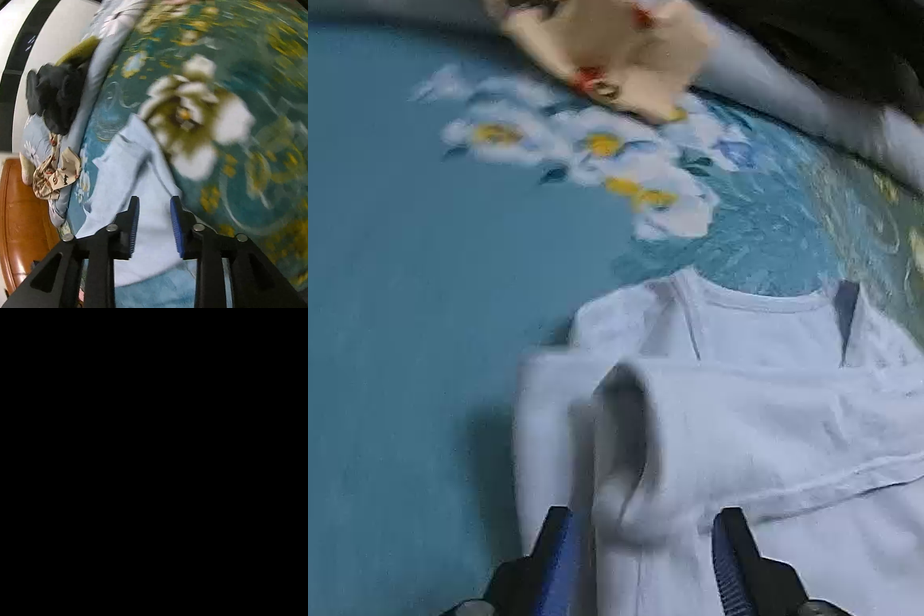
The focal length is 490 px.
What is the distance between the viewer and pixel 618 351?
217mm

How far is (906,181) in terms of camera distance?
0.511 m

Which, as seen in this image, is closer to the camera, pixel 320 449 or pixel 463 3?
pixel 320 449

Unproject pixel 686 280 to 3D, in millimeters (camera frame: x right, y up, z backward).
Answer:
(36, 14, -250)

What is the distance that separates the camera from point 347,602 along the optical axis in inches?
4.94

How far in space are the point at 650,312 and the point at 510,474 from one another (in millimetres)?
103

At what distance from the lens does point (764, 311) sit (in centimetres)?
27.6

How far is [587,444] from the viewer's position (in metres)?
0.172

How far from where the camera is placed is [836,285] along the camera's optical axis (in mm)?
327

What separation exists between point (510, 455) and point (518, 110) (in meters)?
0.187

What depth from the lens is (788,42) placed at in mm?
376

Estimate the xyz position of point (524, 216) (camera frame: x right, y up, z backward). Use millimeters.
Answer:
(-44, 45, -230)

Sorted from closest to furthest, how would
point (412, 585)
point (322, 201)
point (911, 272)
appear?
point (412, 585), point (322, 201), point (911, 272)

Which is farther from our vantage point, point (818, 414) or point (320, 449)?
point (818, 414)

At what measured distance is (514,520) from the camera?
16.8cm

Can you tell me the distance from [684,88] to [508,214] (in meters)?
0.177

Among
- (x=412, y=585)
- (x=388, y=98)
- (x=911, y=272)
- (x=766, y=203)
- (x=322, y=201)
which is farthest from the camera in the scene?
(x=911, y=272)

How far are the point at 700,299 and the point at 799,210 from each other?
0.159 meters

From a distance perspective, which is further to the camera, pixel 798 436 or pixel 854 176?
pixel 854 176

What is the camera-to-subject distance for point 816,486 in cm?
20.8

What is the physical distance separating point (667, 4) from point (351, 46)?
0.650 ft

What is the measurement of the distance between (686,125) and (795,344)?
0.556 ft

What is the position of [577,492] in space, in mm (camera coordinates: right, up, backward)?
(-14, -65, -164)
